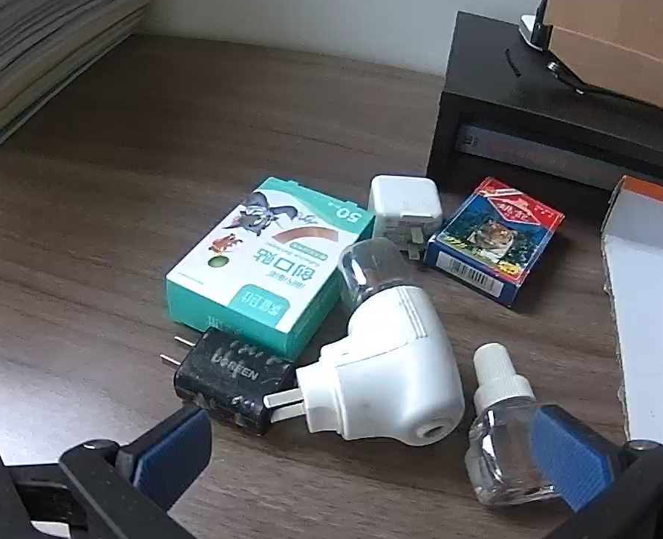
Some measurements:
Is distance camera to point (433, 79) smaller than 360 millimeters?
no
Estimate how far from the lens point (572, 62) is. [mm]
around 346 millimeters
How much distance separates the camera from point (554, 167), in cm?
around 40.3 centimeters
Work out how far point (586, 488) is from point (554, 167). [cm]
around 34.9 centimeters
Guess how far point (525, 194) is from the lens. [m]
around 0.354 meters
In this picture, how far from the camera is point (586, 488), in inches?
around 4.0 inches
